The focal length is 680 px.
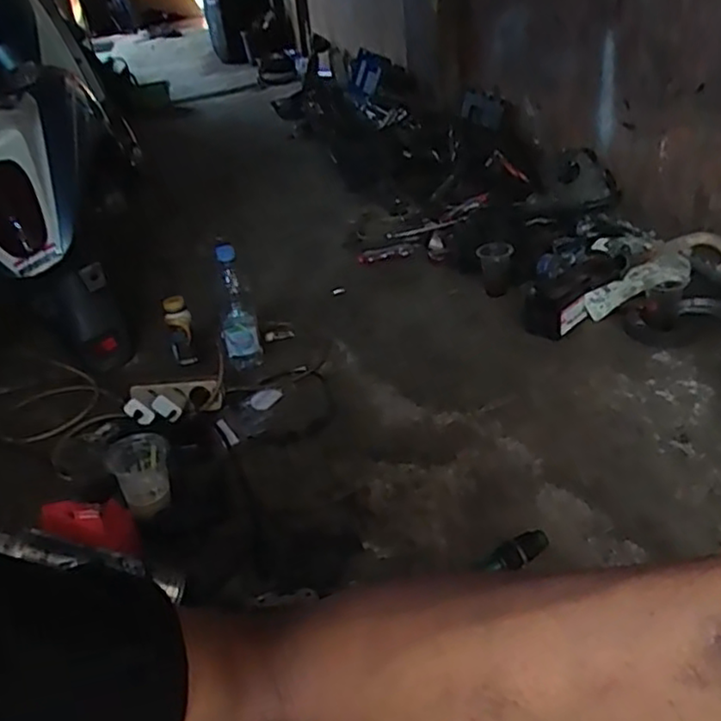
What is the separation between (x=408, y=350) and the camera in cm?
131.2

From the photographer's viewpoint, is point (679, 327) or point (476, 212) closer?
point (679, 327)

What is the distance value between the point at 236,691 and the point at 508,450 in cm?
79.0

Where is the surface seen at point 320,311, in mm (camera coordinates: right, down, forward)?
(-86, -105, 1472)

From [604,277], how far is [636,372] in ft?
0.661

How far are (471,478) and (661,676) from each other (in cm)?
81.0

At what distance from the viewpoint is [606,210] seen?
62.16 inches

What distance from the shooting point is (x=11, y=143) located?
1.289 m

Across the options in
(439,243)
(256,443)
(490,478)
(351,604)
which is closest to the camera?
(351,604)

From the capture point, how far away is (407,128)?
2.168 metres

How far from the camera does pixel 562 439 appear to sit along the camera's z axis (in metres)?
1.011

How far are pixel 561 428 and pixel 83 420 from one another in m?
0.806

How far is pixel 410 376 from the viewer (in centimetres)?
120.6

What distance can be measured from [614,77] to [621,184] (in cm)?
23.0

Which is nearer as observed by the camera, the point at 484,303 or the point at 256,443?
the point at 256,443

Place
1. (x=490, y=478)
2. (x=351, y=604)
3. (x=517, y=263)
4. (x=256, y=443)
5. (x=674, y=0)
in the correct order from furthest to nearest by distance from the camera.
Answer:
1. (x=517, y=263)
2. (x=674, y=0)
3. (x=256, y=443)
4. (x=490, y=478)
5. (x=351, y=604)

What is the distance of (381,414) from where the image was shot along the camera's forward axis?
1138 millimetres

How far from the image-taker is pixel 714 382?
1090 millimetres

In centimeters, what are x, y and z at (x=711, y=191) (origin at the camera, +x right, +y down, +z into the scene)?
(65.7, -31.6, 127.8)

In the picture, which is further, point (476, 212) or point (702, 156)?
point (476, 212)

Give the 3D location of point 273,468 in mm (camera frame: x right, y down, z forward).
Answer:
(-139, 172, 1086)

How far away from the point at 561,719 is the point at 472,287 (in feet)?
4.110

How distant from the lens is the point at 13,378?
142.3 cm
